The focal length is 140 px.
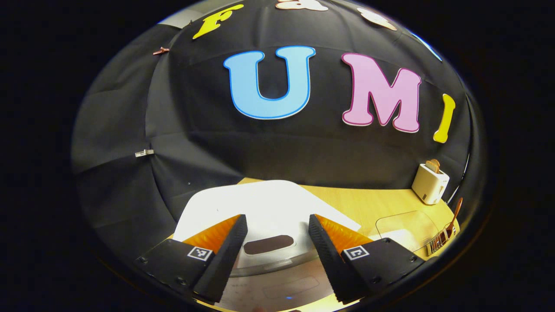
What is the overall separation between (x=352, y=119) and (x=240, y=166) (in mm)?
509

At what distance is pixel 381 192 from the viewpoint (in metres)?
0.512

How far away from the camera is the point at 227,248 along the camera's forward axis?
80 mm

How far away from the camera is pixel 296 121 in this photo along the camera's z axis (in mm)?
442

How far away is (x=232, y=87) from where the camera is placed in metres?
0.408

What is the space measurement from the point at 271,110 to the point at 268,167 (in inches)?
10.79

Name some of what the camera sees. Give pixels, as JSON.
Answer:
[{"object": "toaster", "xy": [429, 184]}, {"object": "dark oval button", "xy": [268, 245]}, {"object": "white rice cooker", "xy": [260, 203]}]

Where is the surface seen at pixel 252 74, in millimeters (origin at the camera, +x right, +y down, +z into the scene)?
(-86, -324, 373)

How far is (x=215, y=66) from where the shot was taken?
37.8 centimetres

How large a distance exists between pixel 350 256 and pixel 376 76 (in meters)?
0.513

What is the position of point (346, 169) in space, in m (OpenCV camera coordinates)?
(0.278, 0.041, 0.512)

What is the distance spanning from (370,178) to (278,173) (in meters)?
0.419

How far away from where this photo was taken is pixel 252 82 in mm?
387

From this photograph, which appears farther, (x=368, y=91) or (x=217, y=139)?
(x=217, y=139)

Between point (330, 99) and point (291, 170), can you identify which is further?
point (291, 170)

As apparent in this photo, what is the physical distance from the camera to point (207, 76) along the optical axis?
1.323 feet

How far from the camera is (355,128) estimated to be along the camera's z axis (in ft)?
1.340

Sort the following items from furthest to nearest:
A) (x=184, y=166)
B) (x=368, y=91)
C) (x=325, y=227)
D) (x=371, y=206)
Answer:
(x=184, y=166) → (x=371, y=206) → (x=368, y=91) → (x=325, y=227)
